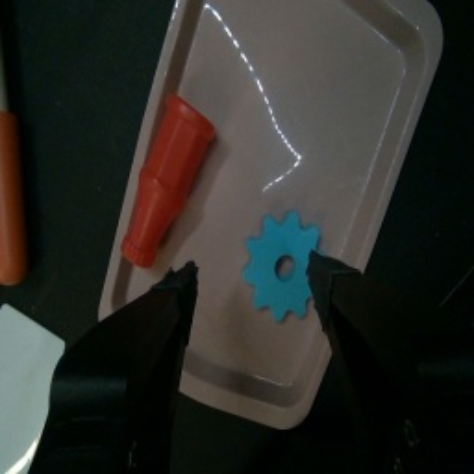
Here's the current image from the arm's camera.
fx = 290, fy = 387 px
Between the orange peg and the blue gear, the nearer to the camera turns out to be the orange peg.
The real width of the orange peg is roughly 1.1 inches.
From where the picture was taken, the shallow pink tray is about 7.1 inches away.
